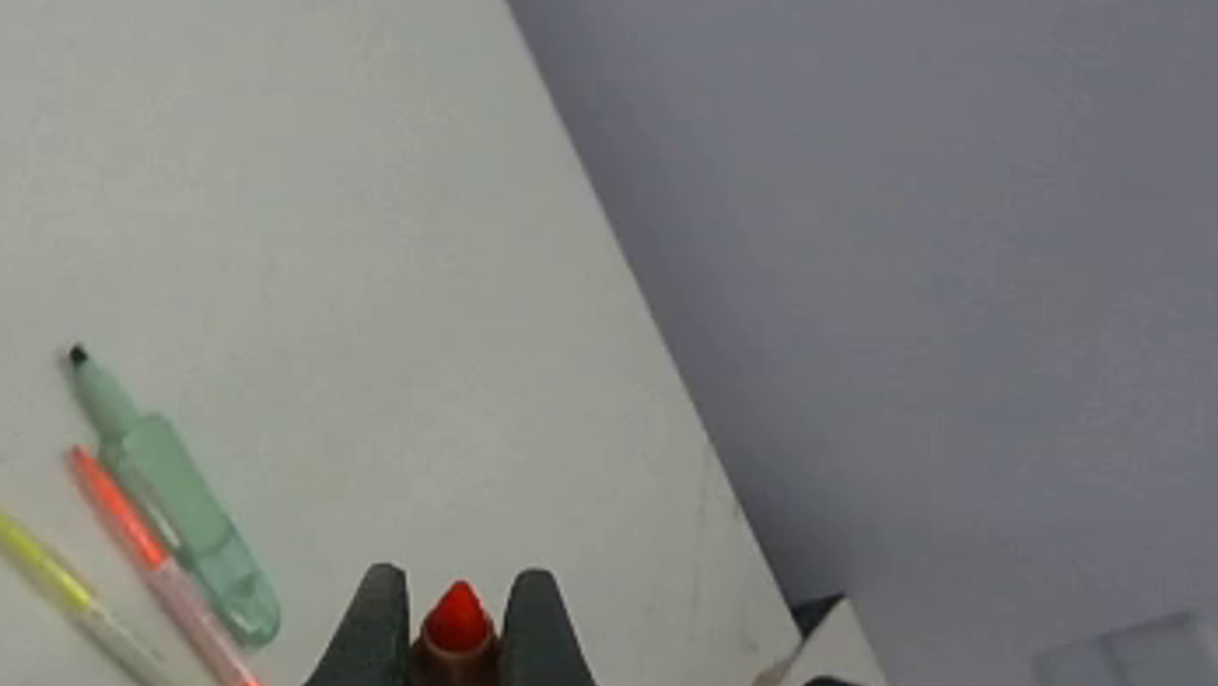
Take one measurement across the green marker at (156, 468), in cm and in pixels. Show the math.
Actual span ≈ 11.2 cm
Opposite edges: (69, 354), (277, 627)
Apparent span = √((277 - 69)² + (627 - 354)²) = 343 px
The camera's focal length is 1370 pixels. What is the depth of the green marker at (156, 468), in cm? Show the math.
Depth = focal length × actual span / apparent span = 1370 × 11.2 / 343 = 44.7 cm
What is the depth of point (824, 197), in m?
0.711
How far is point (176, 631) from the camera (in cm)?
43.8
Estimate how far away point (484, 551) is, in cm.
57.0
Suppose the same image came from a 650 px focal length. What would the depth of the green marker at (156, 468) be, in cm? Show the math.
Depth = focal length × actual span / apparent span = 650 × 11.2 / 343 = 21.2 cm
